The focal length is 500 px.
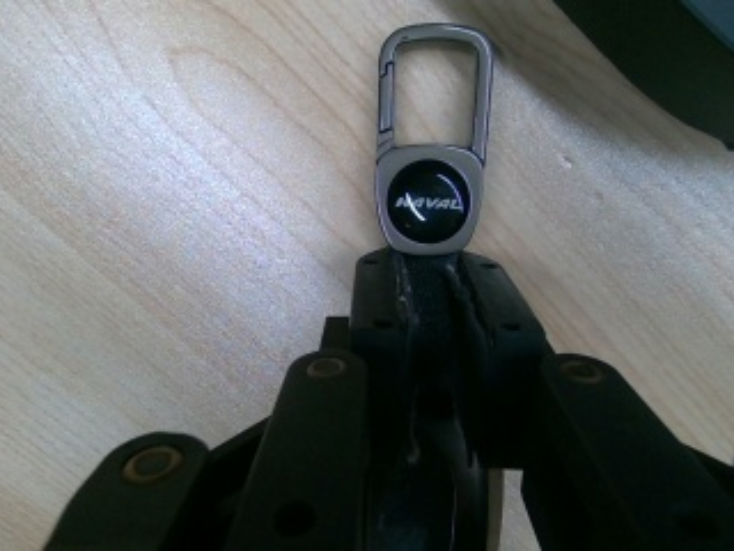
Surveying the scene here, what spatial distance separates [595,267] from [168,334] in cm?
9.5

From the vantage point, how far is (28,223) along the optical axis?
11.0cm

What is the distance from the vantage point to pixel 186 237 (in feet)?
0.35

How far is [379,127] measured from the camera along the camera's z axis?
0.10m

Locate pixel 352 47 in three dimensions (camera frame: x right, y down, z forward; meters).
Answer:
(-0.003, -0.045, 0.098)

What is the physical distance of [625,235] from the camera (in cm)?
10.3

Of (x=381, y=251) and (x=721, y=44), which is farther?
(x=381, y=251)

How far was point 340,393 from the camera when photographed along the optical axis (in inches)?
2.61

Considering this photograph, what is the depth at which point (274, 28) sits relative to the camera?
0.10 meters

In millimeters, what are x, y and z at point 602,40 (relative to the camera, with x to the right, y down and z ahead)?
(44, -44, 90)

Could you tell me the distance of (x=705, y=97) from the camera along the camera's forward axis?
0.271ft

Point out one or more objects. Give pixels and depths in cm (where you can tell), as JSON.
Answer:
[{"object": "key ring", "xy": [432, 173]}, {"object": "wooden table", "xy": [72, 230], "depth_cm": 10.9}, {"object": "black oval tray", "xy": [705, 79], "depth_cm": 7.7}]

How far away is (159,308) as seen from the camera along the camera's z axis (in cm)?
11.2

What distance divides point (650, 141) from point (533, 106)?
2.5 cm

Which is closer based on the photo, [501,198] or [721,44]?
[721,44]

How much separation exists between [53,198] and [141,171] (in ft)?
0.07

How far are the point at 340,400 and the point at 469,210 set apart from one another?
36 millimetres

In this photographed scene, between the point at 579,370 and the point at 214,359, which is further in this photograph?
the point at 214,359
